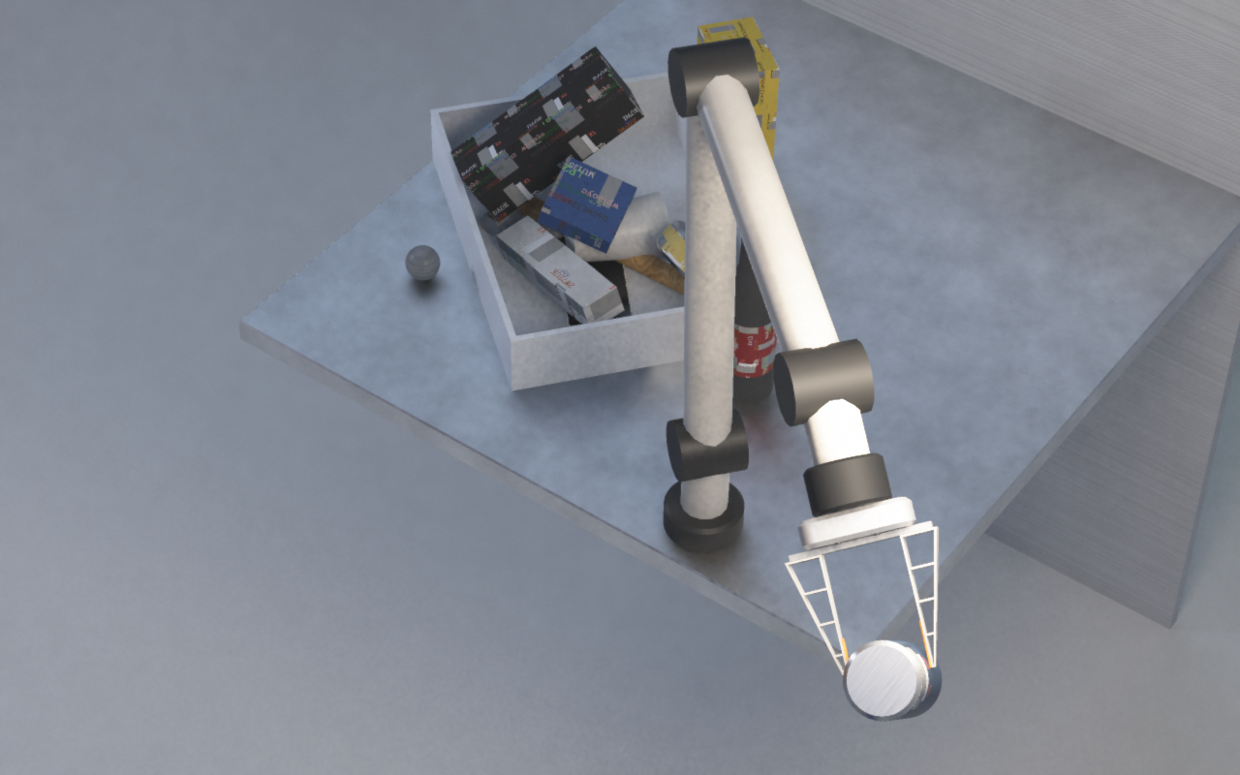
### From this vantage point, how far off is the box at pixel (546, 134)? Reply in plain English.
The camera's distance to the box at pixel (546, 134) comes out to 3.35 meters.

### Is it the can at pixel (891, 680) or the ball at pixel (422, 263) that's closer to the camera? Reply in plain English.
Of the can at pixel (891, 680) and the ball at pixel (422, 263), nearest the camera position is the can.

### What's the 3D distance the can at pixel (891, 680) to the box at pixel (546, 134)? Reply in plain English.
A straight line from the can at pixel (891, 680) to the box at pixel (546, 134) would be 1.10 meters long.

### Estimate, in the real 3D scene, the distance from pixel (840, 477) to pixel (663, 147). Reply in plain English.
The vector from pixel (840, 477) to pixel (663, 147) has a length of 1.12 meters.

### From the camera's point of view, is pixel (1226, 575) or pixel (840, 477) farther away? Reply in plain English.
Between pixel (840, 477) and pixel (1226, 575), the more distant from the lens is pixel (1226, 575).

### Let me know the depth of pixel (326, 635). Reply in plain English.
In this image, the depth of pixel (326, 635) is roughly 3.99 meters.

